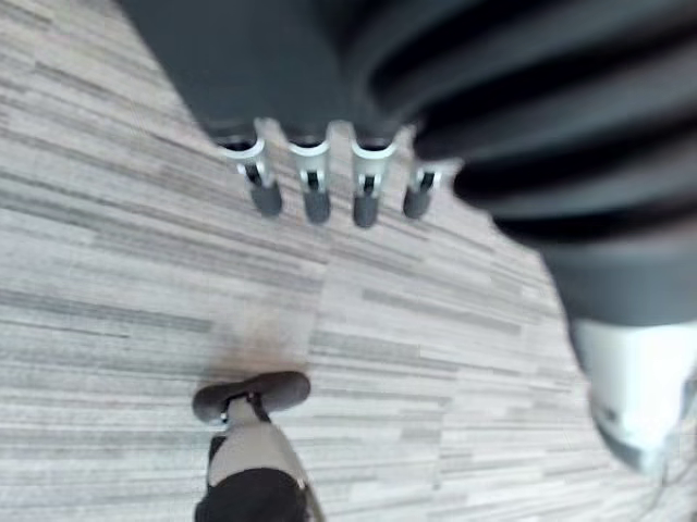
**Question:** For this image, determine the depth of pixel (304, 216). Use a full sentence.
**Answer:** Judging by eye, pixel (304, 216) is 24.9in from the camera.

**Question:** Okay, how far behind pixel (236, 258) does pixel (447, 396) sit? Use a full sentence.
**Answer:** Seen from the camera, pixel (447, 396) lies further off than pixel (236, 258) by about 10.7in.

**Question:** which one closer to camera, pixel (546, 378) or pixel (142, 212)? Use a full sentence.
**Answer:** Of the two, pixel (546, 378) and pixel (142, 212), the one nearest the camera is pixel (142, 212).

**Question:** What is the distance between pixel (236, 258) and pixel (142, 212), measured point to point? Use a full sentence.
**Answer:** Between pixel (236, 258) and pixel (142, 212), the distance is 6.0in.

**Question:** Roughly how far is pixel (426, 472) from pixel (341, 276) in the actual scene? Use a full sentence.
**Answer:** In the real scene, pixel (426, 472) and pixel (341, 276) are separated by 20.9in, point to point.

